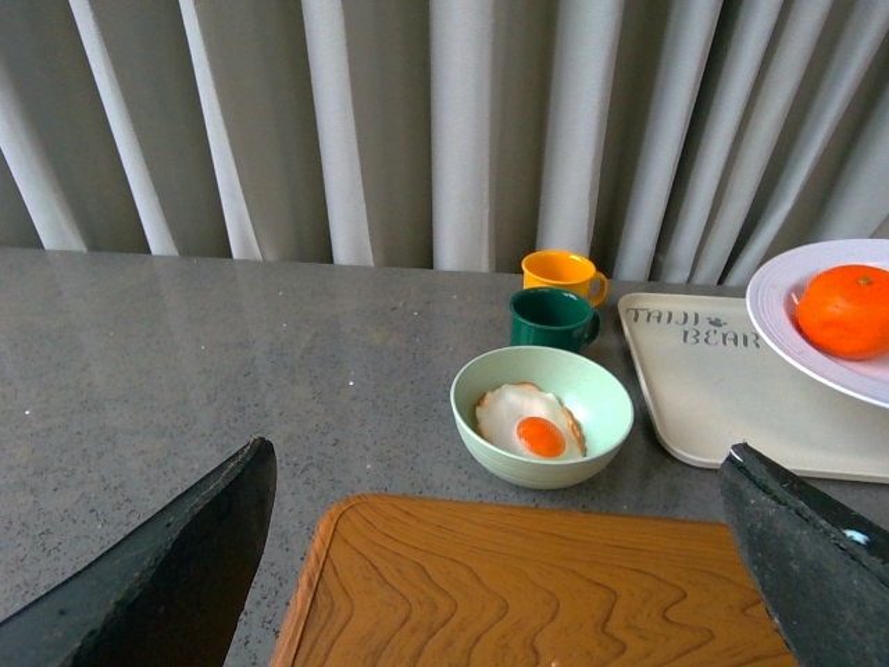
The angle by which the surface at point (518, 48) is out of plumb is 6°.
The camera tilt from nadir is 58°.
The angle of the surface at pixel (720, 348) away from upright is 89°.
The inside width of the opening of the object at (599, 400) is 0.127m.
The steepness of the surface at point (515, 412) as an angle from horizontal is 13°.
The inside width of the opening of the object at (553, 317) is 0.067m.
